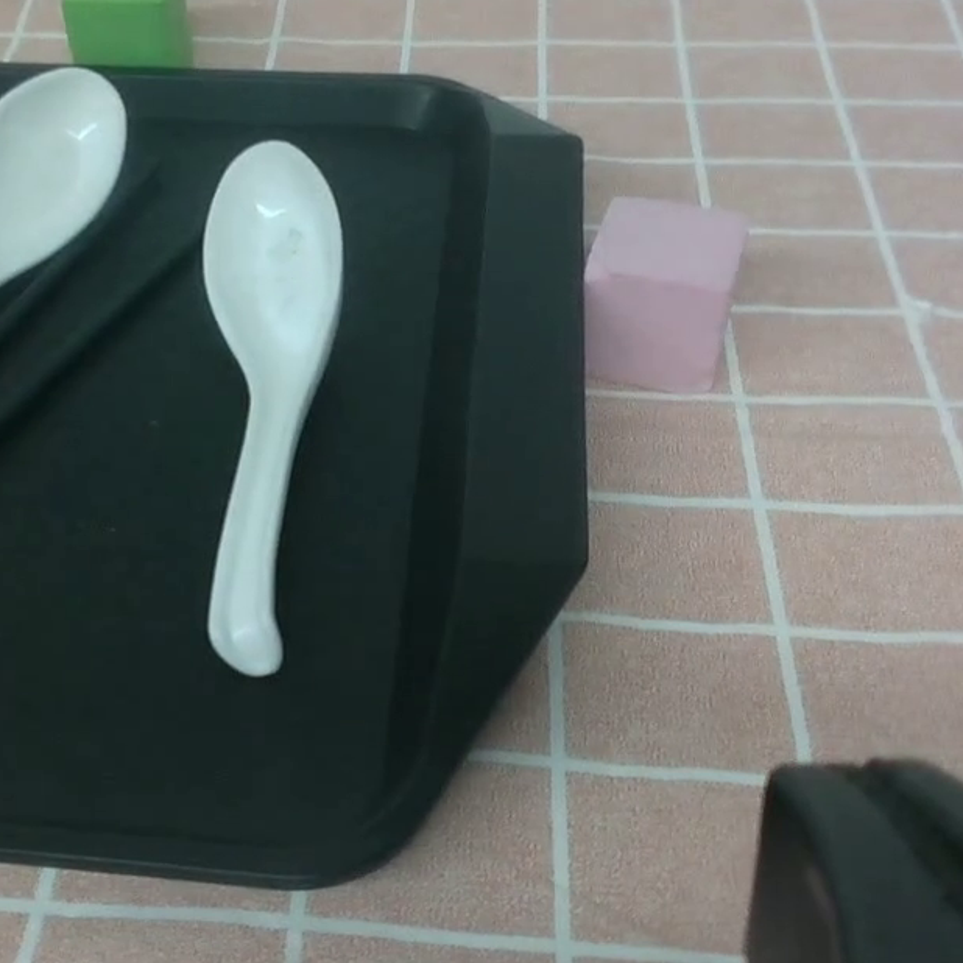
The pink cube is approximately 1.4 inches in width.
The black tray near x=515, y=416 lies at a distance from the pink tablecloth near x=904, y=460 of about 4.1 inches.
